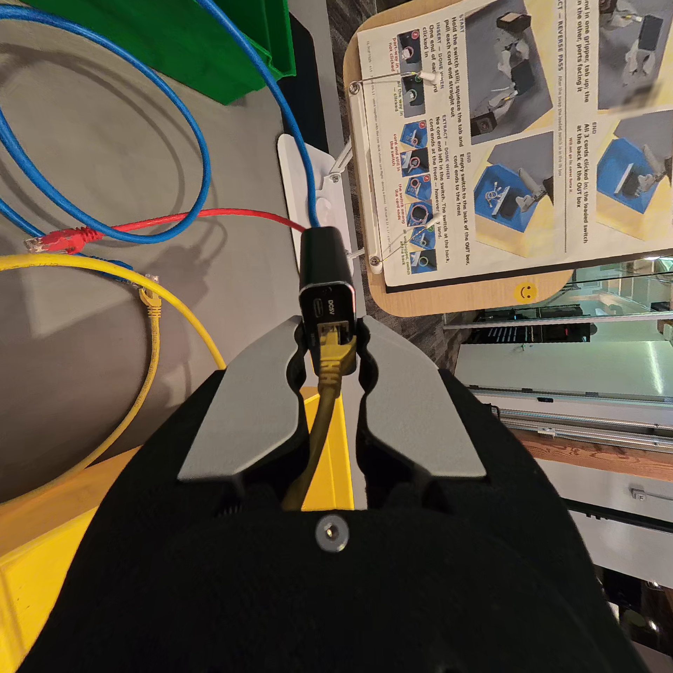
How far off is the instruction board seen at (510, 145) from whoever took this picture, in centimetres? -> 31.0
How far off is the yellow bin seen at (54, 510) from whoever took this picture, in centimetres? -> 16.4
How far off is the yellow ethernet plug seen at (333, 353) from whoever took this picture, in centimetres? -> 10.8
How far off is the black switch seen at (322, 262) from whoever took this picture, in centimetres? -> 11.5
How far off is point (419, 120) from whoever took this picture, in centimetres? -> 32.3
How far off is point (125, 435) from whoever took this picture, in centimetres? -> 25.2
